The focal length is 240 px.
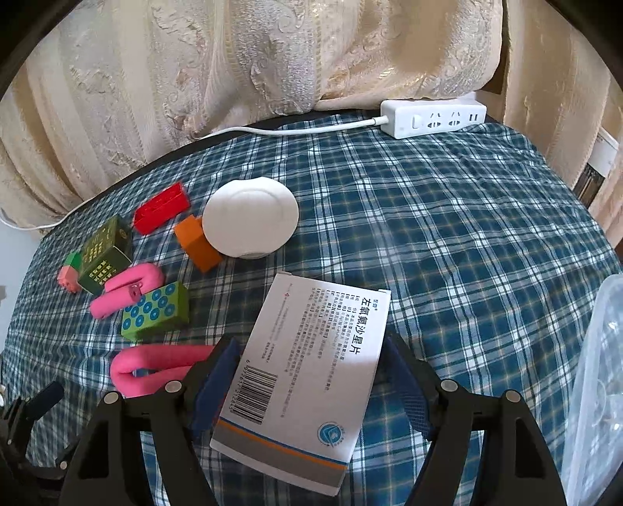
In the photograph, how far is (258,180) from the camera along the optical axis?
0.160m

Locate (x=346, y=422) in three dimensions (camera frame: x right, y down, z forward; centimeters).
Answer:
(1.4, 6.1, 8.5)

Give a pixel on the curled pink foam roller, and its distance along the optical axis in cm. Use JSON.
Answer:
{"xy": [156, 368], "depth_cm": 10.8}

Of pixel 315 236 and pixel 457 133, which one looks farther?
pixel 457 133

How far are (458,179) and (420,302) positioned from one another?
0.467 ft

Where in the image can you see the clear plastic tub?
[600, 370]

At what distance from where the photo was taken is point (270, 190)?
0.159 metres

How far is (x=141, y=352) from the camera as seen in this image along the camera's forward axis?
0.106m

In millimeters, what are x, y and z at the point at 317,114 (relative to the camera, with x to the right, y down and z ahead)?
(7, -228, 290)

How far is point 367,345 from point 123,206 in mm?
373

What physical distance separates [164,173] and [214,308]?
0.273 meters

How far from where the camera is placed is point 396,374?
0.092 metres

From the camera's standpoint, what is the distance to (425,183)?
186mm

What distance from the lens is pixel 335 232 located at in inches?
6.64

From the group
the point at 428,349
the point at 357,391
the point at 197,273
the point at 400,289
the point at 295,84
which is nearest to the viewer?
the point at 357,391

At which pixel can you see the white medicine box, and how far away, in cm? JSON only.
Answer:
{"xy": [308, 374], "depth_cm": 9.8}

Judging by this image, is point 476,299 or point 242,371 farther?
point 476,299

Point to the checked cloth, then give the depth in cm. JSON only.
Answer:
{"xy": [448, 234], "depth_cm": 15.3}

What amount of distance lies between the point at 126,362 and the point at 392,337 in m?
0.144

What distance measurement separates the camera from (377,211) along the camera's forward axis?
175mm

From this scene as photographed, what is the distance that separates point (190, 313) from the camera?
0.488 feet
